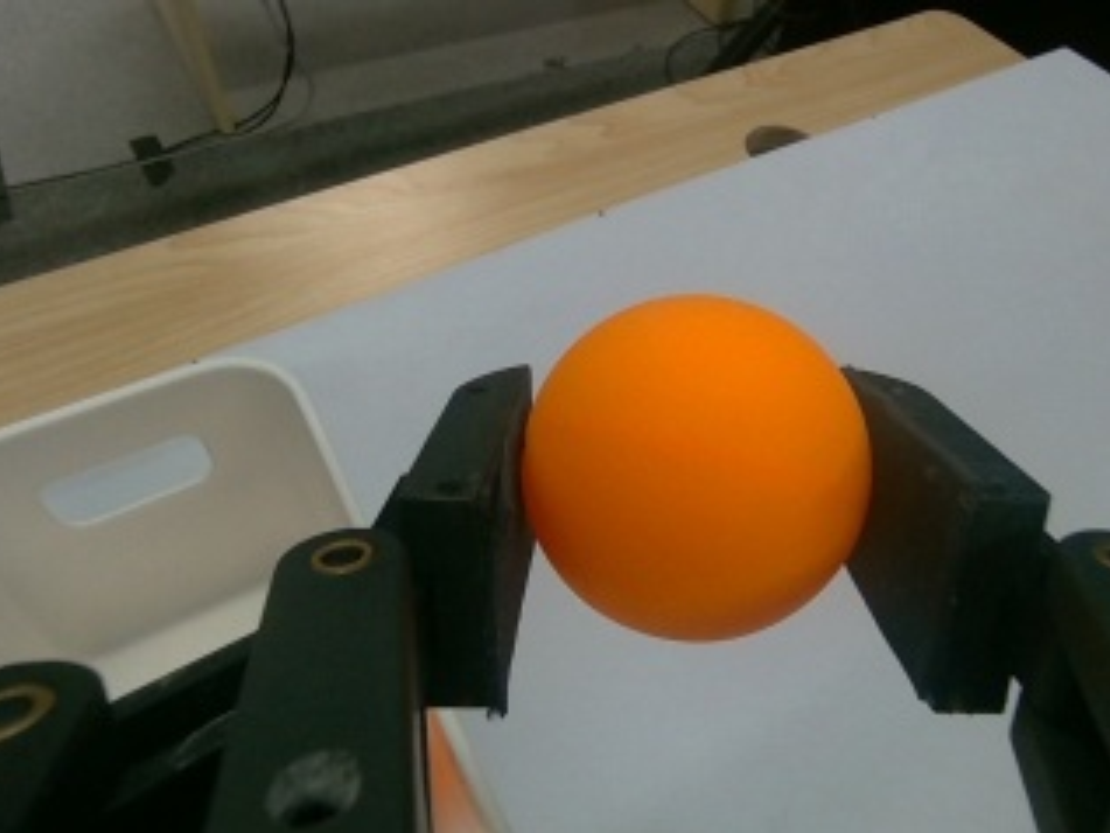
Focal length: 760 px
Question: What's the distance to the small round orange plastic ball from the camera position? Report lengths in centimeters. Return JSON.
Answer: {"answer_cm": 8.3}

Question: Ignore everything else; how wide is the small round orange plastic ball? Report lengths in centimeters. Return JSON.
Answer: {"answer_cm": 4.0}

